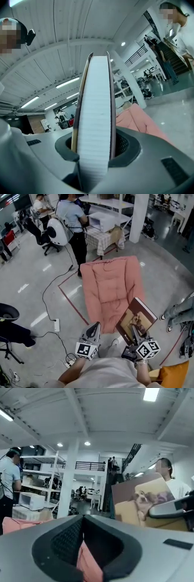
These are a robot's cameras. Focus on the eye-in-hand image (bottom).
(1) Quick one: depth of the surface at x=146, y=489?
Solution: The camera is 25.1 cm from the surface at x=146, y=489.
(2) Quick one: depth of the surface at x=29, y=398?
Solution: The camera is 101.3 cm from the surface at x=29, y=398.
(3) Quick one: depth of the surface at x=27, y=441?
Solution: The camera is 267.0 cm from the surface at x=27, y=441.
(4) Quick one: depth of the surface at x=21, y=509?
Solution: The camera is 113.3 cm from the surface at x=21, y=509.
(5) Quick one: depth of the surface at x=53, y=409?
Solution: The camera is 145.4 cm from the surface at x=53, y=409.
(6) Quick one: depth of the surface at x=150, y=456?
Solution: The camera is 350.5 cm from the surface at x=150, y=456.
